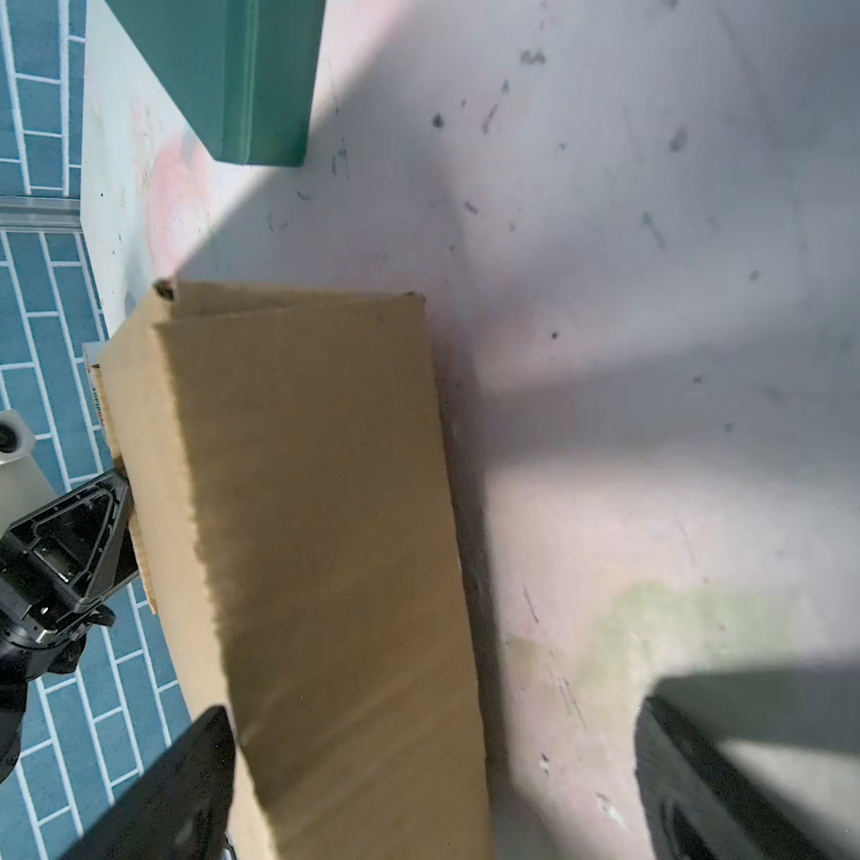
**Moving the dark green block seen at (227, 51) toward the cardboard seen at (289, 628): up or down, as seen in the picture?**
down

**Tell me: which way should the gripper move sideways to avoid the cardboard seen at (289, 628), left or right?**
right

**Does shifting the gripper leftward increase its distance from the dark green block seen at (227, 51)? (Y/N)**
N

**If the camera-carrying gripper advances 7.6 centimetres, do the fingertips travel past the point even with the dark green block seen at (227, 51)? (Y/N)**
N

